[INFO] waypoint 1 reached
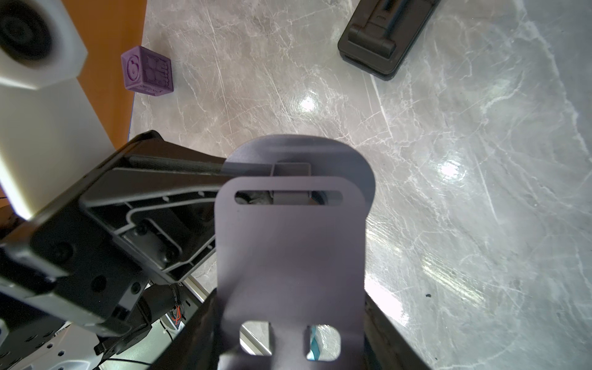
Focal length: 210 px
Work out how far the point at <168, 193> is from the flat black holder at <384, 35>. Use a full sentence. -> The actual distance between the point at <168, 193> and the flat black holder at <384, 35> is close to 23.3 centimetres.
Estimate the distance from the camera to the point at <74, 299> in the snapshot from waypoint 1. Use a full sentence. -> Seen from the camera, the point at <74, 299> in the snapshot from waypoint 1 lies at a depth of 8.7 centimetres.
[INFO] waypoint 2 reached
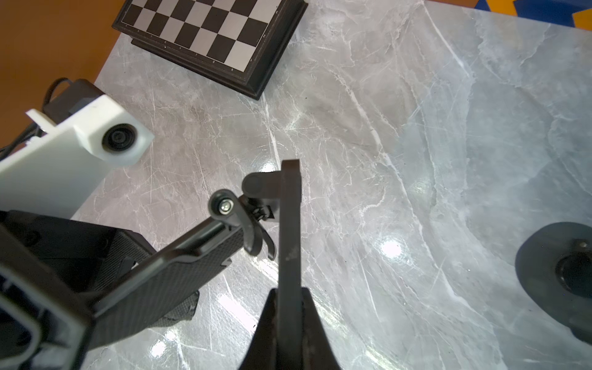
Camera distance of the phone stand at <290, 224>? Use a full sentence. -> From where the picture was taken, the phone stand at <290, 224> is about 7.9 centimetres away.
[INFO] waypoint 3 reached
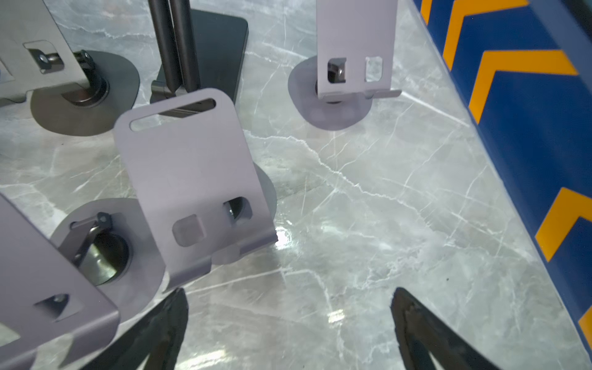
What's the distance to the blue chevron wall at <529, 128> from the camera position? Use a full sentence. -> The picture puts the blue chevron wall at <529, 128> at a depth of 22.6 centimetres.
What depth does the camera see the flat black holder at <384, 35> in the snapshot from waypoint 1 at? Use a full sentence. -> The flat black holder at <384, 35> in the snapshot from waypoint 1 appears at a camera distance of 20.6 centimetres.
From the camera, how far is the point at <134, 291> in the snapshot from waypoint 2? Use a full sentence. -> The camera sees the point at <134, 291> in the snapshot from waypoint 2 at a depth of 7.7 centimetres.
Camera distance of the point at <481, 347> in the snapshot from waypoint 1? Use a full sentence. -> The point at <481, 347> in the snapshot from waypoint 1 lies at roughly 22.8 centimetres from the camera.
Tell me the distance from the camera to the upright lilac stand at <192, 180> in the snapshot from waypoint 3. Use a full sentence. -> The z-distance from the camera to the upright lilac stand at <192, 180> in the snapshot from waypoint 3 is 10.8 centimetres.
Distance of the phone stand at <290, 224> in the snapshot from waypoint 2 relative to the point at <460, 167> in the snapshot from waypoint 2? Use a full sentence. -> The direct distance between the point at <460, 167> in the snapshot from waypoint 2 and the phone stand at <290, 224> in the snapshot from waypoint 2 works out to 24.0 centimetres.
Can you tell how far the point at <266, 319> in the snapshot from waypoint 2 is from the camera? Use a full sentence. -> The z-distance from the camera to the point at <266, 319> in the snapshot from waypoint 2 is 7.4 centimetres.
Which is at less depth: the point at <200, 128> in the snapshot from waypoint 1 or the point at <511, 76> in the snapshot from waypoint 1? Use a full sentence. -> Of the point at <200, 128> in the snapshot from waypoint 1 and the point at <511, 76> in the snapshot from waypoint 1, the camera is closer to the point at <511, 76> in the snapshot from waypoint 1.
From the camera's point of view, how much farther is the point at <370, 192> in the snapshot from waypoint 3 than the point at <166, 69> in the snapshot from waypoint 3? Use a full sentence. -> The depth of the point at <370, 192> in the snapshot from waypoint 3 minus the depth of the point at <166, 69> in the snapshot from waypoint 3 comes out to 3.1 centimetres.
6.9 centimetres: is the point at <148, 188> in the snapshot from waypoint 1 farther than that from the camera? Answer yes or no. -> Yes.
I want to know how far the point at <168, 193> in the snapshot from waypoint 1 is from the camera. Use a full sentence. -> Measured from the camera, the point at <168, 193> in the snapshot from waypoint 1 is 9.2 centimetres away.
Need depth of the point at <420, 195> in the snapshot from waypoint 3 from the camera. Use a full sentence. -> The point at <420, 195> in the snapshot from waypoint 3 appears at a camera distance of 19.1 centimetres.
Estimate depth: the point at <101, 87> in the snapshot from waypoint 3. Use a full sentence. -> Looking through the camera, the point at <101, 87> in the snapshot from waypoint 3 is about 18.2 centimetres away.
